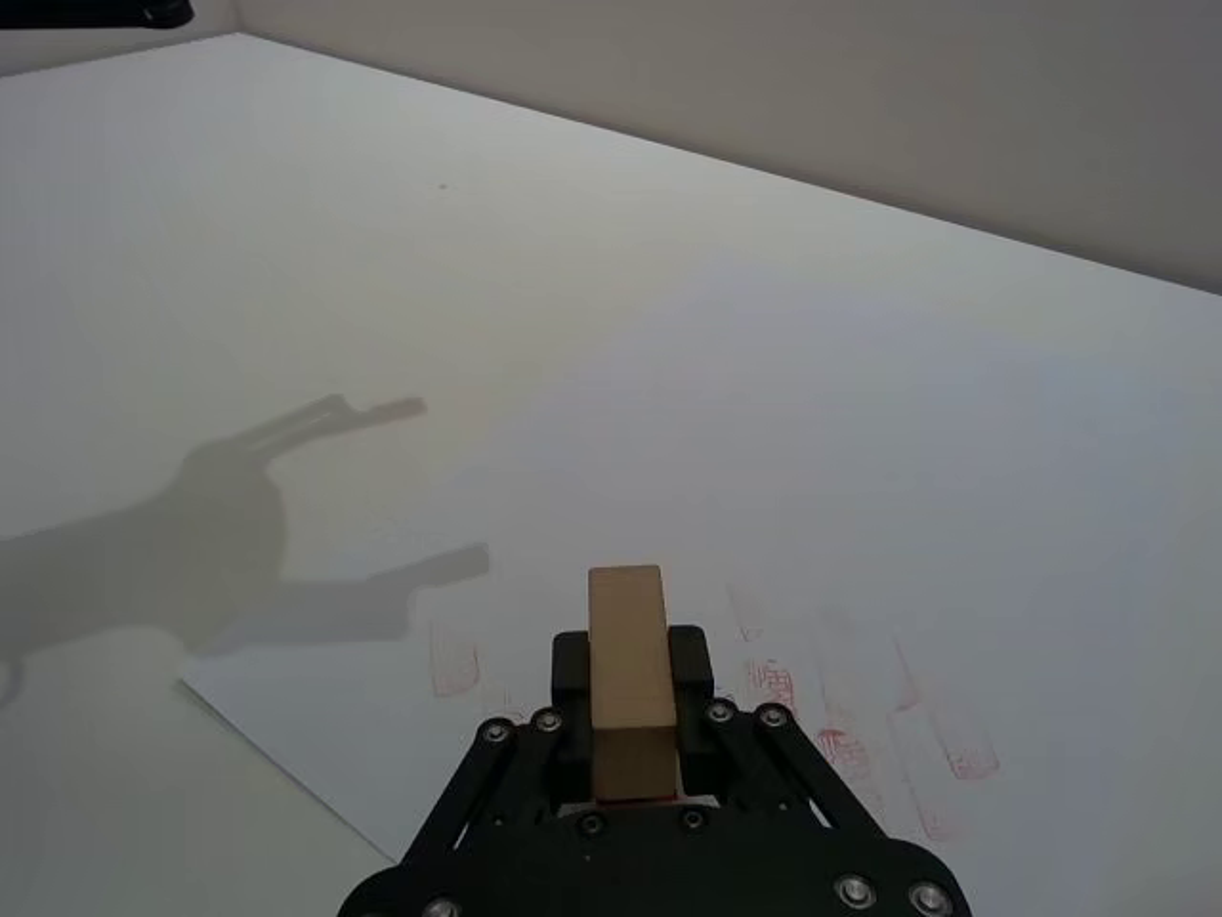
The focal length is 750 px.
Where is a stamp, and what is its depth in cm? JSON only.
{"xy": [629, 665], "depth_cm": 15.9}
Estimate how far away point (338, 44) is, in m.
0.643
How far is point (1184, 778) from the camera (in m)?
0.183
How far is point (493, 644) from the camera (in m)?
0.205
